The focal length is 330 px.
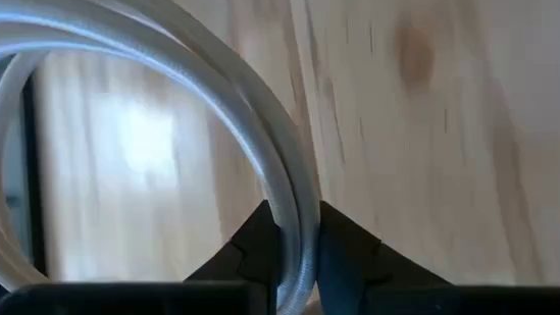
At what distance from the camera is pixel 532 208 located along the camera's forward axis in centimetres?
14.8

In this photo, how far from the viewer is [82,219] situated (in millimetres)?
369

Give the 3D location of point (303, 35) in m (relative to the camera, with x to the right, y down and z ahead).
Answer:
(0.015, -0.078, 0.214)

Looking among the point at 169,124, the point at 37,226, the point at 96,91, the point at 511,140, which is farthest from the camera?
the point at 37,226

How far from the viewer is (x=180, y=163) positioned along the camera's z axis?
0.910 feet

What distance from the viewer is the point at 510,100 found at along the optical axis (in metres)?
0.153

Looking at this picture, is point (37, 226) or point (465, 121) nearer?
point (465, 121)

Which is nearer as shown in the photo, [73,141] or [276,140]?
[276,140]

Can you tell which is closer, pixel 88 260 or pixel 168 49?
pixel 168 49

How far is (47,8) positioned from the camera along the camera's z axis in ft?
0.226

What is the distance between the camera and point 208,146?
0.259 meters

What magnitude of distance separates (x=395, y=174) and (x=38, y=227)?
463 millimetres

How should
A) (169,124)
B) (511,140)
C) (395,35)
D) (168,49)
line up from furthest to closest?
(169,124) → (395,35) → (511,140) → (168,49)

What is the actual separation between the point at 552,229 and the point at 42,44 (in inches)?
7.73

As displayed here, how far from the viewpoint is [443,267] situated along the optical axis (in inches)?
6.55

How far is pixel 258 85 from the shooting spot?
8.2 cm

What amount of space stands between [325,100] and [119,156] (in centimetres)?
23.1

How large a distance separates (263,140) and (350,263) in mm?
34

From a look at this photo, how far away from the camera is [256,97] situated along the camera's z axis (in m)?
0.081

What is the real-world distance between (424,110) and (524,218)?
66mm

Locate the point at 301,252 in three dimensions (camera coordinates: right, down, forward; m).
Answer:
(0.006, 0.025, 0.087)

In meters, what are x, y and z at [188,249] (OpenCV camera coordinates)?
(-0.077, 0.077, 0.271)

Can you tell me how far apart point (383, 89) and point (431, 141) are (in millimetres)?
39
